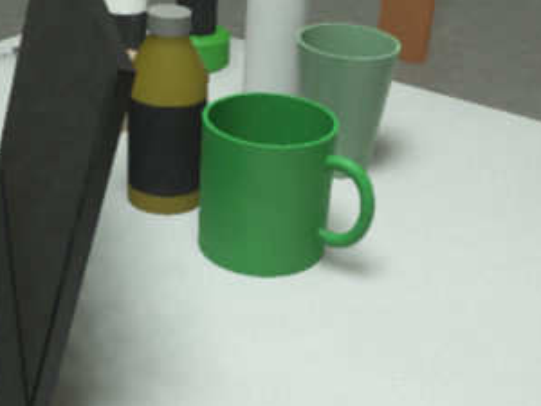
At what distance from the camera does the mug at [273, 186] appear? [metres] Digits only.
0.621
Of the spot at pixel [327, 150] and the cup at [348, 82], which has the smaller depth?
spot at pixel [327, 150]
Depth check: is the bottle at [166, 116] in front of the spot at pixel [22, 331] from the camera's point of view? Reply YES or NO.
NO
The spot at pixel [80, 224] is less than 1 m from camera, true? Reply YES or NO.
YES
